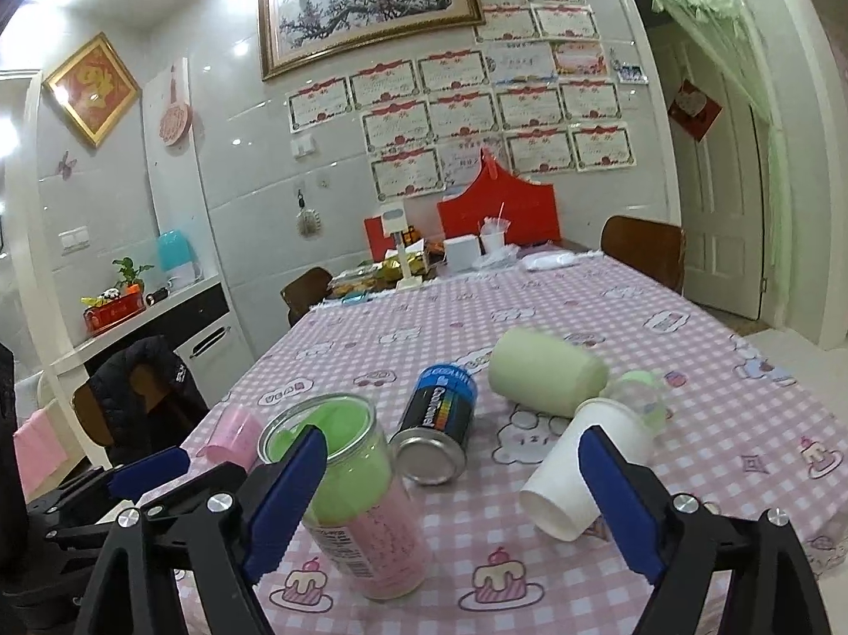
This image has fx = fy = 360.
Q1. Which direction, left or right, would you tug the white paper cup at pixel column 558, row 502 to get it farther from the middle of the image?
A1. right

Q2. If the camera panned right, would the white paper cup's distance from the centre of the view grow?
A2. no

